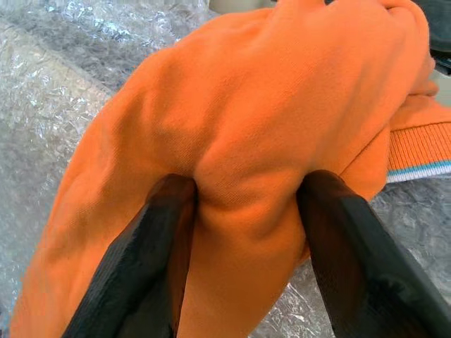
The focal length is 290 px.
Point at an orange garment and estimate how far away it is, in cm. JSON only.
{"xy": [270, 96], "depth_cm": 7.9}
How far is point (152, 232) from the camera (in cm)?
6.4
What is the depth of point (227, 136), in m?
0.08
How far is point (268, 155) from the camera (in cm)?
8.1
